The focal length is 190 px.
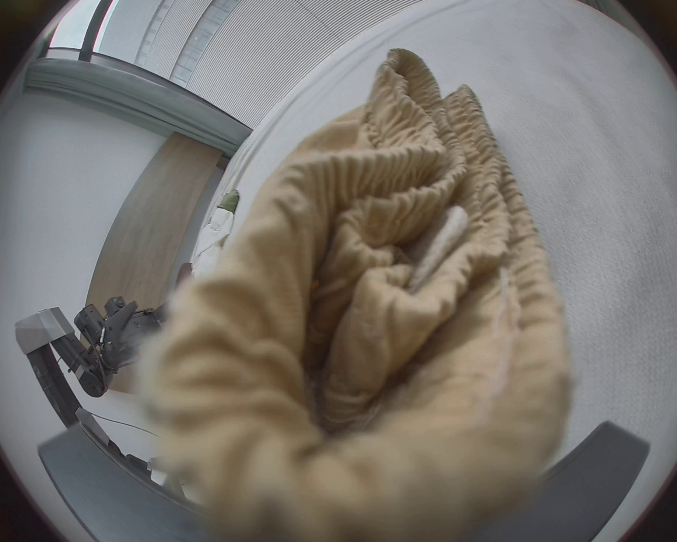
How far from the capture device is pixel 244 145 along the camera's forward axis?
954 millimetres

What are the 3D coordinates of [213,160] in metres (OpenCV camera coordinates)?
(-0.836, -0.738, 1.040)

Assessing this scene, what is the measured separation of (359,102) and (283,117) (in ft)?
1.310

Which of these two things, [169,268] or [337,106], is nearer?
[337,106]

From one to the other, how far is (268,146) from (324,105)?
0.220 metres

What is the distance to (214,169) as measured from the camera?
106.3 centimetres

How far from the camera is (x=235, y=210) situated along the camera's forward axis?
1.443ft

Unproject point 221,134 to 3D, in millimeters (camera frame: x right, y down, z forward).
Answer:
(-758, -882, 958)

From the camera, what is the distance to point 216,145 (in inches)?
40.14

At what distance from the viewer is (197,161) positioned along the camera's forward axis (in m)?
0.954

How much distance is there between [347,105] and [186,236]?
1.074 meters

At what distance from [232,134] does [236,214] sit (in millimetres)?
1038

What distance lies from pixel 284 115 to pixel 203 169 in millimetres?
905

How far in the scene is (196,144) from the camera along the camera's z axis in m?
0.955

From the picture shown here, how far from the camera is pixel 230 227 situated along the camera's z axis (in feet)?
1.340

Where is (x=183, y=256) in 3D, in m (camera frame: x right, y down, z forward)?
(-0.819, -0.079, 0.843)

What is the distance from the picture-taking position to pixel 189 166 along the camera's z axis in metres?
0.914

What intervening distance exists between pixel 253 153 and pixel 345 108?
438mm

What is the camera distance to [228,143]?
1029 millimetres
